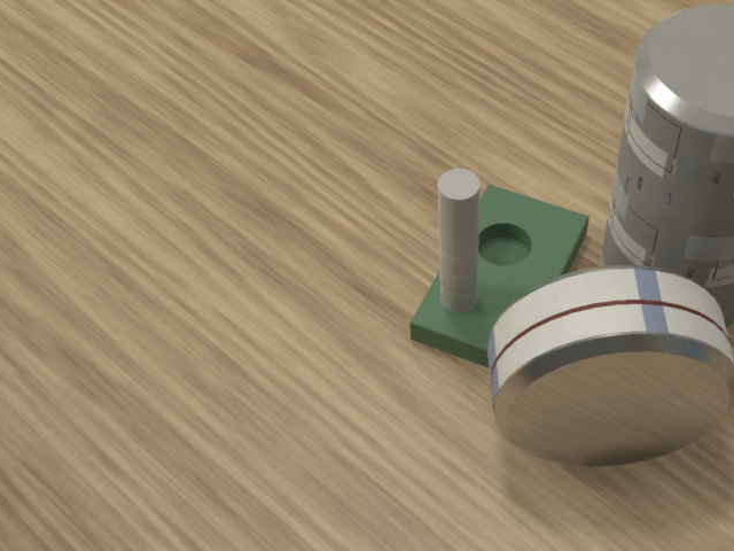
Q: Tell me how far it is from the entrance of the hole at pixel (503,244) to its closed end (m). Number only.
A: 0.010
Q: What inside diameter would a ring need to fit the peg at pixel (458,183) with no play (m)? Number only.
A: 0.015
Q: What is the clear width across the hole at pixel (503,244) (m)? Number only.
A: 0.024
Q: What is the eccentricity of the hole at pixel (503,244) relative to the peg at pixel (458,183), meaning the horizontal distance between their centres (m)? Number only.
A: 0.034
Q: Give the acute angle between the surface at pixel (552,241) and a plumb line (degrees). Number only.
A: 90
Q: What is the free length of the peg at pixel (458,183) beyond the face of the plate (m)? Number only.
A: 0.068
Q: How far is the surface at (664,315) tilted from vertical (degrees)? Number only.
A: 73
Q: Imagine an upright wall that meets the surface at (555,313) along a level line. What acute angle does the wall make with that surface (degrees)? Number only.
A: 61
